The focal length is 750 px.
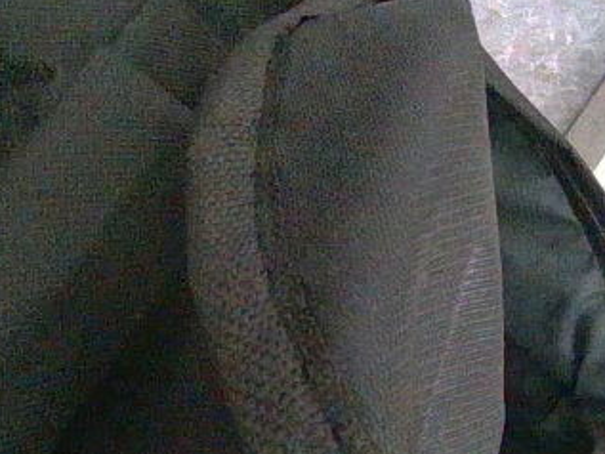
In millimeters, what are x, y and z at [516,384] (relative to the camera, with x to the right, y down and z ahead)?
(76, 56, 259)

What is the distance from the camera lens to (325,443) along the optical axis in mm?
70

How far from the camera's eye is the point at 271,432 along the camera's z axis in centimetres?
7.0

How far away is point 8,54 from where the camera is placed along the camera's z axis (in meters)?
0.20

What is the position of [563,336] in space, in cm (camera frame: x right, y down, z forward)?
(9.2, 3.9, 25.6)

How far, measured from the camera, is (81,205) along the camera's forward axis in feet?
0.55

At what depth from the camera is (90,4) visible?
0.21 meters

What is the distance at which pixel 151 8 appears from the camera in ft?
0.73

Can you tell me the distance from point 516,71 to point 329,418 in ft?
0.99

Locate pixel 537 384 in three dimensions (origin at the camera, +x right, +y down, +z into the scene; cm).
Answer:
(8.4, 5.6, 25.9)

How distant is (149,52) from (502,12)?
0.618 feet

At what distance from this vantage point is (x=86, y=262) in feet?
0.54

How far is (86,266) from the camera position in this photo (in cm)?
16.5

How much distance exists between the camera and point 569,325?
10.00 inches
